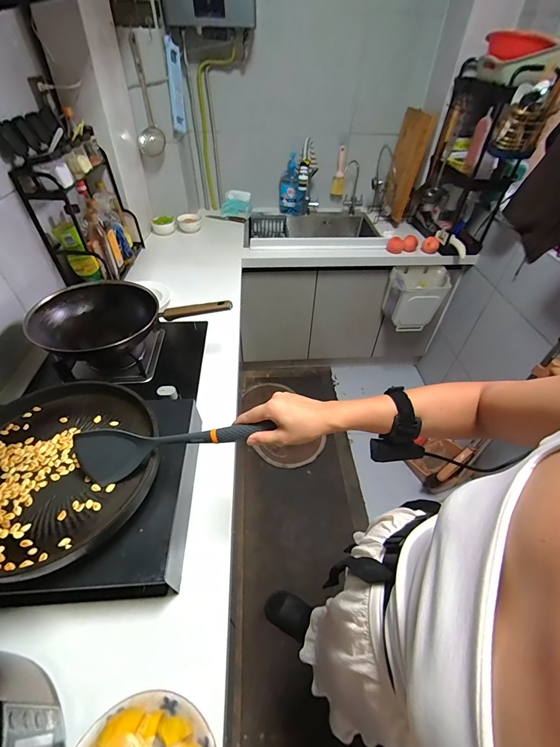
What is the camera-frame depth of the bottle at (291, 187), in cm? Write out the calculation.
Opposite edges: (294, 152), (290, 215)
Physical span across the view ≈ 31.4 cm
Span in the image = sqrt((294 - 290)^2 + (215 - 152)^2) = 63 px
Focal length ≈ 320 px
Depth = focal length * physical span / span in the image = 320 * 31.4 / 63 = 159.5 cm
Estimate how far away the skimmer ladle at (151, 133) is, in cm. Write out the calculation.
Opposite edges: (134, 31), (145, 157)
Physical span across the view ≈ 46.1 cm
Span in the image = sqrt((145 - 134)^2 + (157 - 31)^2) = 126 px
Depth = focal length * physical span / span in the image = 320 * 46.1 / 126 = 117.1 cm
